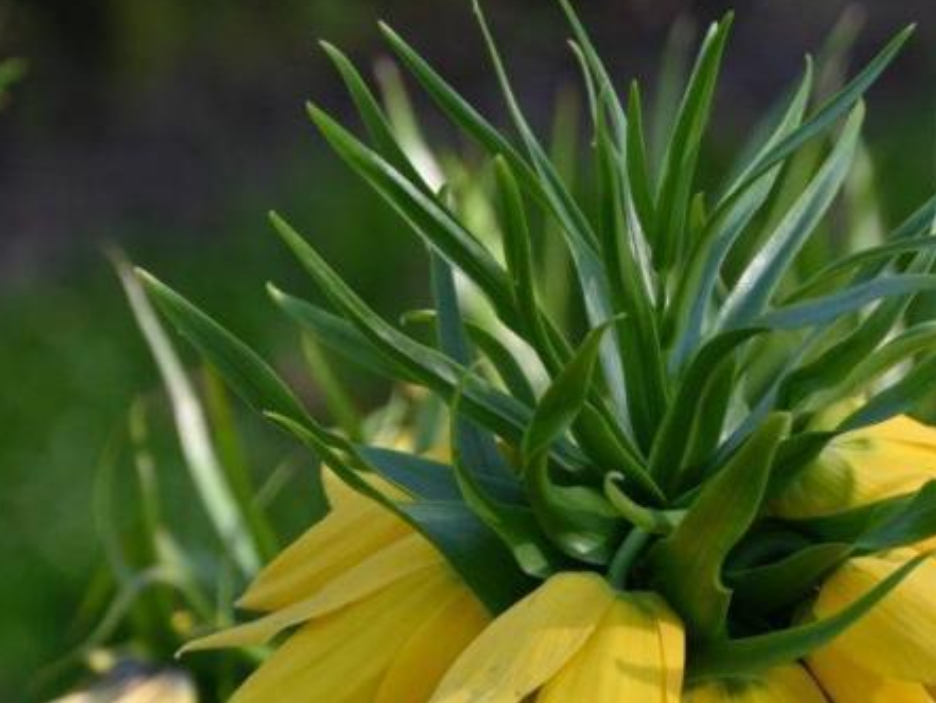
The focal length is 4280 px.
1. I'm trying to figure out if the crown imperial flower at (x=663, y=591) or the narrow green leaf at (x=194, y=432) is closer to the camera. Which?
The crown imperial flower is closer to the camera.
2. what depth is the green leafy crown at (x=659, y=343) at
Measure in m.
Estimated at 0.709 m.
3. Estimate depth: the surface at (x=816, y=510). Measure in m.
Its depth is about 0.694 m.
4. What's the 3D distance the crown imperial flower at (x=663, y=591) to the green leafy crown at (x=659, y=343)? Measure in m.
Roughly 0.045 m.
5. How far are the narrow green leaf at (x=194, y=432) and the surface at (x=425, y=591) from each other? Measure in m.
Best guess: 0.225 m.
